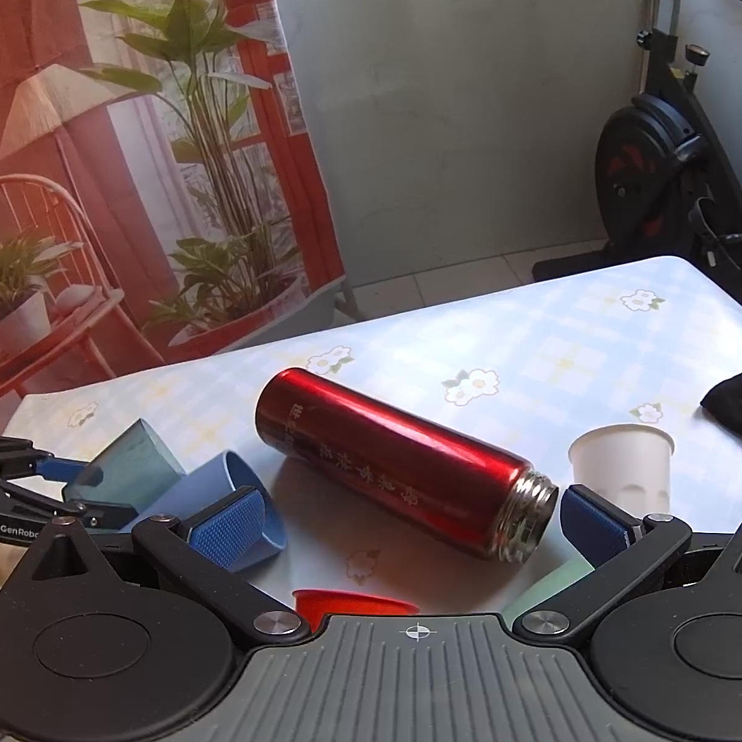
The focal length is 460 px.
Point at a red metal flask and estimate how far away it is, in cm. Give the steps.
Location: (397, 450)
Opposite edges: (383, 508), (421, 418)
Size in the image = √((421 − 383)² + (508 − 418)²) = 98 px
Physical size ≈ 5.6 cm
Depth = focal length × physical size ÷ size in the image = 460 × 5.6 ÷ 98 = 26.3 cm
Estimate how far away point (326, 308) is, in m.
1.13
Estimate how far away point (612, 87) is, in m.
1.11
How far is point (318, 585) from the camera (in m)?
0.26
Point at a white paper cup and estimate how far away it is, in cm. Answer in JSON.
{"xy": [623, 462], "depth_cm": 22.4}
